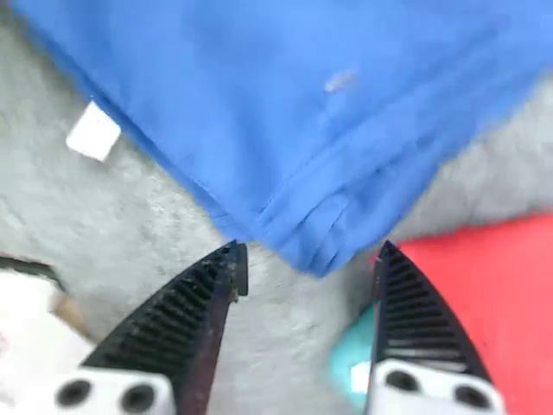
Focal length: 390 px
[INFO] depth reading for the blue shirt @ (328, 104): 16.9 centimetres
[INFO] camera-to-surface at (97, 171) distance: 18.0 centimetres
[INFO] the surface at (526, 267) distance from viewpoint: 16.6 centimetres
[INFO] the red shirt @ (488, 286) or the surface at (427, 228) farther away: the surface at (427, 228)
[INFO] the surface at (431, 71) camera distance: 16.4 centimetres
